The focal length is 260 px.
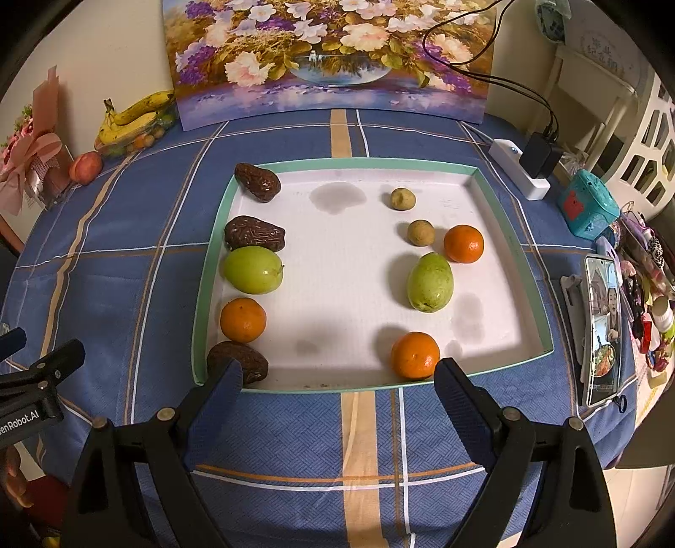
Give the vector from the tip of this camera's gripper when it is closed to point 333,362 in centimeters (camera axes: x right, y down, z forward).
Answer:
(-0.3, 1.9, 6.2)

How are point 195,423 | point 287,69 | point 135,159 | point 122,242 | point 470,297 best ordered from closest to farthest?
point 195,423, point 470,297, point 122,242, point 287,69, point 135,159

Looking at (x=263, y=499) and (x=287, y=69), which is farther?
(x=287, y=69)

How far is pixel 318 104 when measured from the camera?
14.50 inches

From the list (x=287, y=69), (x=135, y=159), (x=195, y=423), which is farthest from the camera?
(x=135, y=159)

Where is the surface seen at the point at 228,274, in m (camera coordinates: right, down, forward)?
(-0.087, -0.012, 0.195)

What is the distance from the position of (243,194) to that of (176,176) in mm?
143

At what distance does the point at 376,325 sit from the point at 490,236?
16.8 centimetres

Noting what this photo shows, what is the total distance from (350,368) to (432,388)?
6.7cm

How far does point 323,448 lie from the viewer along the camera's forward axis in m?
0.16

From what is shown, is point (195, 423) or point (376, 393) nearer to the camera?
point (195, 423)

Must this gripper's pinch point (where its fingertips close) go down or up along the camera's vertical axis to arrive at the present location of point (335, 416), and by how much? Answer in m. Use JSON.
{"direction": "down", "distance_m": 0.057}

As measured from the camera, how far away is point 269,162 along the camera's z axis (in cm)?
29.7

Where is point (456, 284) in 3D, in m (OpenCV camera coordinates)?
(0.110, -0.004, 0.220)

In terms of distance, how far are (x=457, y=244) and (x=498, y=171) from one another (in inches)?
8.74

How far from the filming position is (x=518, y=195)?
11.32 inches

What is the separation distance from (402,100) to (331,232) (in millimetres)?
326

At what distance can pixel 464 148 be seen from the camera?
330 mm

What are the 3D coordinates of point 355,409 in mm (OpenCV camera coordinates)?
(14, 89, 177)

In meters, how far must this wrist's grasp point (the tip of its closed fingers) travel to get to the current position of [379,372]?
0.07

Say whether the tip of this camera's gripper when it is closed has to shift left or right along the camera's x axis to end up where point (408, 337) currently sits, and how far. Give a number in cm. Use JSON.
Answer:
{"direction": "right", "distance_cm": 4.9}

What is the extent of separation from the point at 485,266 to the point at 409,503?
22.6cm

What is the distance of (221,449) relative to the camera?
0.16 metres

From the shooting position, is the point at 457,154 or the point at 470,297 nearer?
the point at 470,297

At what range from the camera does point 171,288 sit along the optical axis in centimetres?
22.1

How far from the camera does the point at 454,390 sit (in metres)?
0.09

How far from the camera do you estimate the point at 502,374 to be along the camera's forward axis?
18.4 cm
